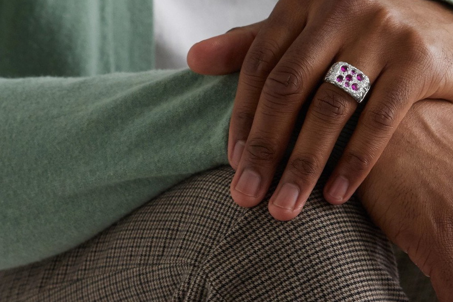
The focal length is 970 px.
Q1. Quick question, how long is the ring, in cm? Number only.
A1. 2.2

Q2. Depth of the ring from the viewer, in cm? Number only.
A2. 48.7

